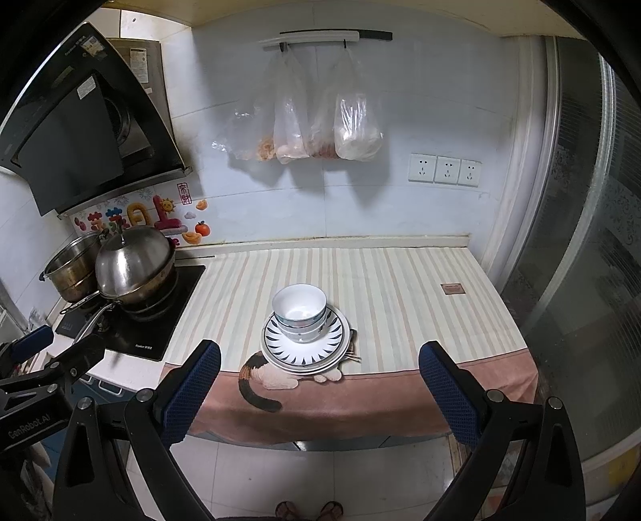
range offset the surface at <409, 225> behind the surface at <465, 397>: 0.70 m
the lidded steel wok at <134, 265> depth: 0.51 m
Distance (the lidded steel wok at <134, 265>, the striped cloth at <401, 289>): 0.73 m
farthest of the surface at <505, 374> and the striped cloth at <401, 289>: The striped cloth at <401, 289>
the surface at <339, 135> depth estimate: 0.47 m
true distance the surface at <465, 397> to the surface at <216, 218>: 0.82 m
